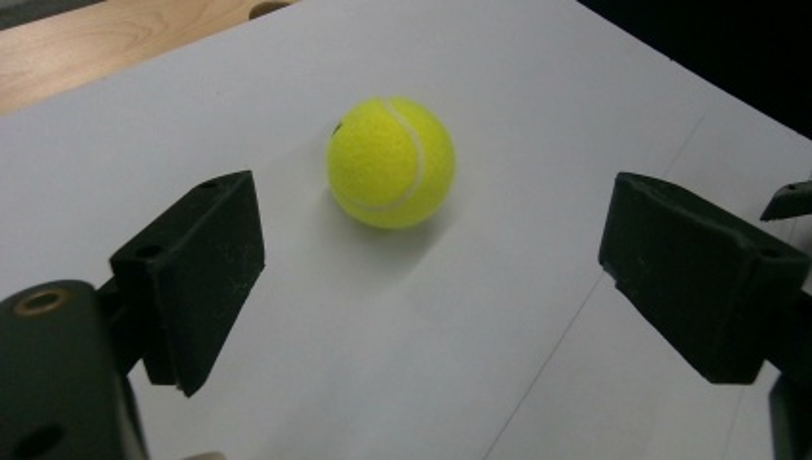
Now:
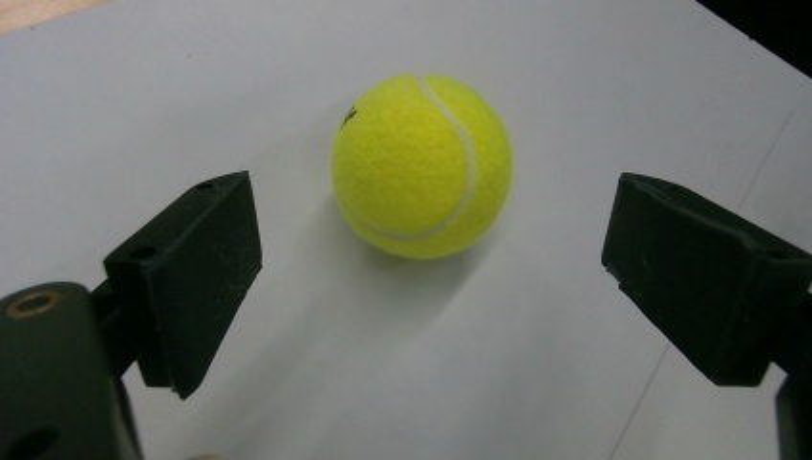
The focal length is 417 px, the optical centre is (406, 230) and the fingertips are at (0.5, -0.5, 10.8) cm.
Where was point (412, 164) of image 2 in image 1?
[379, 155]
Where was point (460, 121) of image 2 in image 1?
[412, 126]
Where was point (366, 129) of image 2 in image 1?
[348, 134]
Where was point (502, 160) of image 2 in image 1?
[444, 152]
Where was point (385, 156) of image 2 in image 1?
[361, 151]
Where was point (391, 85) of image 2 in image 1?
[364, 104]
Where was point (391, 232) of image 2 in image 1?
[369, 205]
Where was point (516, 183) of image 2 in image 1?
[461, 171]
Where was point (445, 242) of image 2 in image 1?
[407, 211]
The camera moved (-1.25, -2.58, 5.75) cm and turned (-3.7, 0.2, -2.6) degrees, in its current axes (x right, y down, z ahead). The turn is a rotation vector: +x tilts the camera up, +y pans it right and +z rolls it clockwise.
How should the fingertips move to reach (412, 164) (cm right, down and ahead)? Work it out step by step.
Match in image 1: (379, 155)
Lens distortion: small
Without the rotation = (379, 155) rotated by (3.7, -0.2, 2.6) degrees = (381, 126)
Parallax in y = 126 - 164 = -38 px
Pixels from centre = 126 - 230 = -104 px
Depth = (focal length * move down - pixels from centre * move ahead) / parallax = (417 * (-2.58) - (-104) * 5.75) / (-38) = (-1075.86 - (-598)) / (-38) = -477.86 / (-38) = 12.6 cm
Right of the camera = (x - centre x) * depth / focal length = (412 - 406) * 12.6 / 417 = 0.2 cm
Down from the camera = (y - centre y) * depth / focal length = (164 - 230) * 12.6 / 417 = -2.0 cm
From the fingertips = (right, down, depth) - fingertips = (0.2, -2.0, 12.6) - (0.5, -0.5, 10.8) = (-0.3, -1.5, 1.8) cm
Between the fingers? no
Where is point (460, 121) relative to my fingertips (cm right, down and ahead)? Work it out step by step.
Match in image 1: (412, 126)
Lens distortion: small
Without the rotation = (412, 126) rotated by (3.7, -0.2, 2.6) degrees = (416, 97)
Parallax in x = 416 - 460 = -44 px
Pixels from centre = 416 - 406 = 10 px
Depth = (focal length * move right - pixels from centre * move ahead) / parallax = (417 * (-1.25) - 10 * 5.75) / (-44) = (-521.25 - 57.5) / (-44) = -578.75 / (-44) = 13.2 cm
Right of the camera = (x - centre x) * depth / focal length = (460 - 406) * 13.2 / 417 = 1.7 cm
Down from the camera = (y - centre y) * depth / focal length = (121 - 230) * 13.2 / 417 = -3.5 cm
From the fingertips = (right, down, depth) - fingertips = (1.7, -3.5, 13.2) - (0.5, -0.5, 10.8) = (1.2, -3.0, 2.4) cm
Between the fingers? no
